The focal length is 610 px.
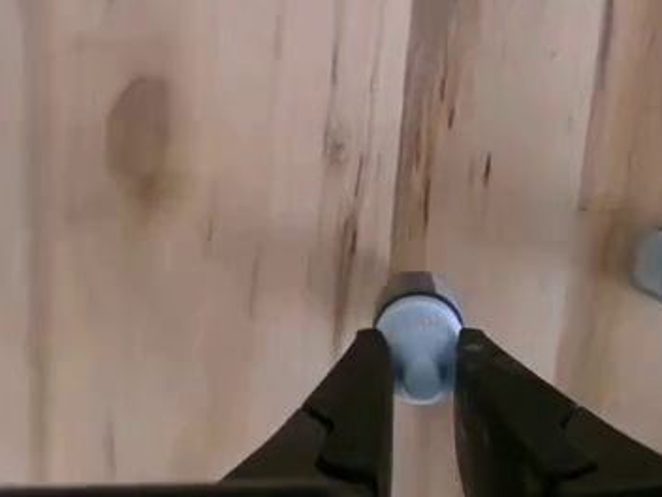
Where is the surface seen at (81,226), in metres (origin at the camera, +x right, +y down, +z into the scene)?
(-0.064, -0.006, 0.159)

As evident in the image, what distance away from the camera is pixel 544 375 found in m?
0.149

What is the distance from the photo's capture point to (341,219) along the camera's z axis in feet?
0.493

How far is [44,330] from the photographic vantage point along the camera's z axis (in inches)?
6.45

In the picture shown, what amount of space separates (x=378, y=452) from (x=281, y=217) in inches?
3.68

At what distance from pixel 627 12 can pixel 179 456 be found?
0.156 metres

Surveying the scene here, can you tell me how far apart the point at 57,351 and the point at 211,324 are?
0.043m

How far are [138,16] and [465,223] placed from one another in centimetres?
9.4

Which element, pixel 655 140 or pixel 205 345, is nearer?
pixel 655 140

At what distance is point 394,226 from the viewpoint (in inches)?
5.87

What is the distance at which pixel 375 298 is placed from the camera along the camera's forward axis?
152mm

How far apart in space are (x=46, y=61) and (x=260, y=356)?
0.300ft

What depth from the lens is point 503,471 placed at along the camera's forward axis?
71 mm

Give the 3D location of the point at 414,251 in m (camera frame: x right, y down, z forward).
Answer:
(0.021, 0.001, 0.149)

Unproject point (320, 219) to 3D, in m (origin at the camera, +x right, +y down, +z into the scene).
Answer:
(-0.002, -0.007, 0.151)

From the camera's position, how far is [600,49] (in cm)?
13.8

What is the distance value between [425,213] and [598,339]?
5.3 cm

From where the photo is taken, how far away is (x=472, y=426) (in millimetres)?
82

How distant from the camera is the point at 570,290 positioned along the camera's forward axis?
0.477 ft
